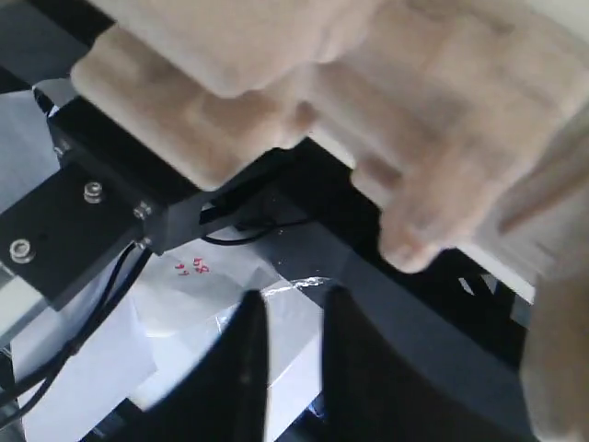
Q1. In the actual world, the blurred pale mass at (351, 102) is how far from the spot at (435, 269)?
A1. Around 18.7 centimeters.

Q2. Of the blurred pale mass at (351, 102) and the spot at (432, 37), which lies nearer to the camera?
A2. The spot at (432, 37).

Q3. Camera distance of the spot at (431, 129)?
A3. Around 10.5 centimeters.

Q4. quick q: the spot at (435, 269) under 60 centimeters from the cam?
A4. Yes.

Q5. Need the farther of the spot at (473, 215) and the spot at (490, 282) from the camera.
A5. The spot at (490, 282).

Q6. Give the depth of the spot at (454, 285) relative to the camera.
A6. Around 26.6 centimeters.

